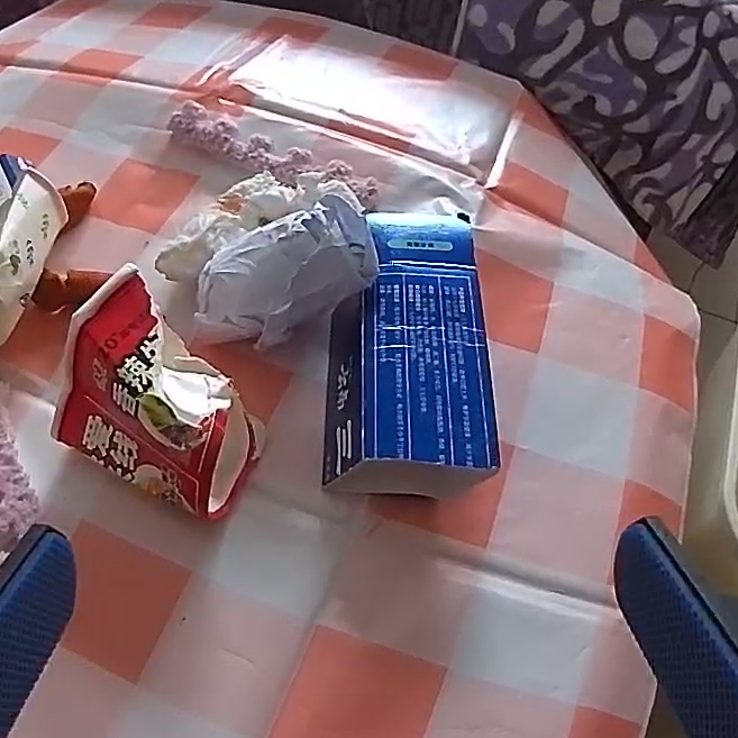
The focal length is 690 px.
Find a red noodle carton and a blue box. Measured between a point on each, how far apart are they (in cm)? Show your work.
Red noodle carton: pixel (144, 407), depth: about 26.2 cm
Blue box: pixel (412, 407), depth: about 28.5 cm
Gap across the image: about 10.6 cm
Depth gap = 28.5 - 26.2 = 2.3 cm
Distance = sqrt(gap across the image^2 + depth gap^2) = sqrt(10.6^2 + 2.3^2) = 10.8 cm
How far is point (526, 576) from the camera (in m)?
0.28
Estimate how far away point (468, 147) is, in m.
0.46
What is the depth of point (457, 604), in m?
0.27
